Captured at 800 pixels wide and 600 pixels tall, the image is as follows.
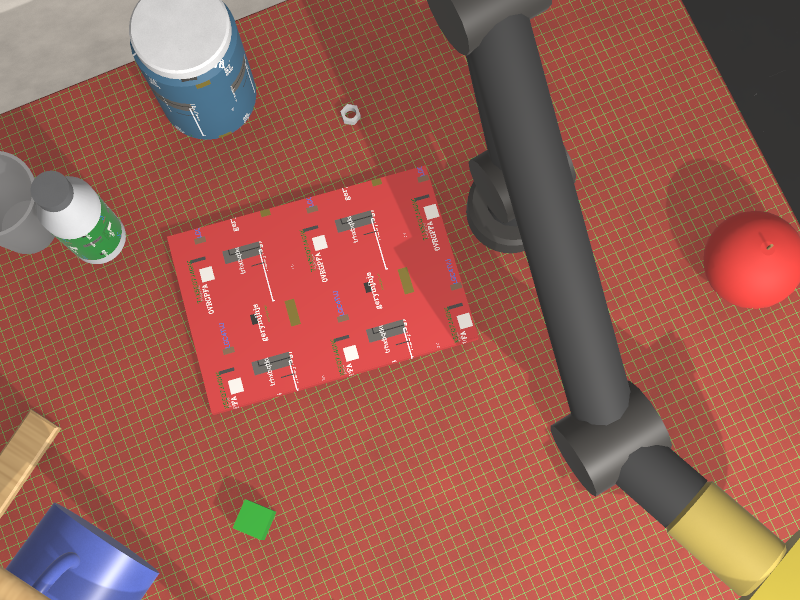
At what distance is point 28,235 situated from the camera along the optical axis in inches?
37.96

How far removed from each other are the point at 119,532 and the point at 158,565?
44 mm

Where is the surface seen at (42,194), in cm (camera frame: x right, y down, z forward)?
(-27.8, -8.2, 88.6)

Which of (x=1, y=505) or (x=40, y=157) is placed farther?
(x=40, y=157)

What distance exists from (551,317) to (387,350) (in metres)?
0.23

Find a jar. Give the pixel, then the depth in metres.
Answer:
(194, 64), 0.902 metres

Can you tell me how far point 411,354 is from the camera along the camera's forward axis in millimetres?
993

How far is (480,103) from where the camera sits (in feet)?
2.72

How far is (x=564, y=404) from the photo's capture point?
0.99m

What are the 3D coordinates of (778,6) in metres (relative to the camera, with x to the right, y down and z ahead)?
(0.619, -0.480, 1.862)

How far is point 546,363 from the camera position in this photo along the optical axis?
1.00m

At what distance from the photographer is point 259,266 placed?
1010 mm

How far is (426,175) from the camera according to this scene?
102.7 cm

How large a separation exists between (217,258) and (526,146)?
1.181ft

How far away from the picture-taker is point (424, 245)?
1013 millimetres

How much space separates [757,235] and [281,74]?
1.479 ft

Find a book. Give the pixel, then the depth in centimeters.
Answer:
(320, 289), 100.5 centimeters

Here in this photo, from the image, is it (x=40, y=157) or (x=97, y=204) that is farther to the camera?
(x=40, y=157)
